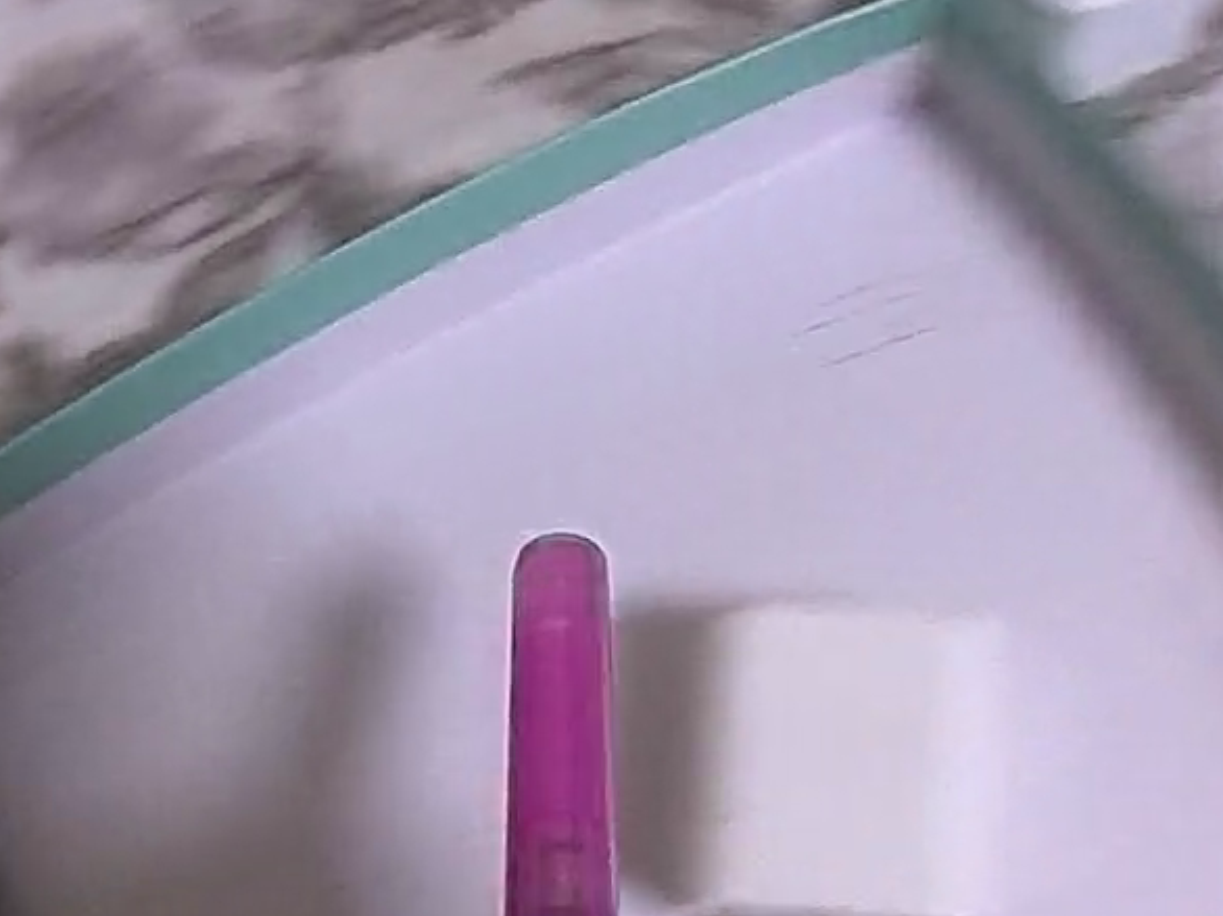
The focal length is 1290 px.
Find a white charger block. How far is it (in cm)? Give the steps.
Location: (850, 760)
Endpoints: (698, 768), (1000, 768)
Size in the image = 1000 - 698 = 302 px
True size ≈ 4.1 cm
Distance from the camera = focal length × true size / size in the image = 1290 × 4.1 / 302 = 17.5 cm
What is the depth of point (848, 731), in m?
0.17
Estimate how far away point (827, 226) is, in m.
0.22
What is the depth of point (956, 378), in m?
0.21
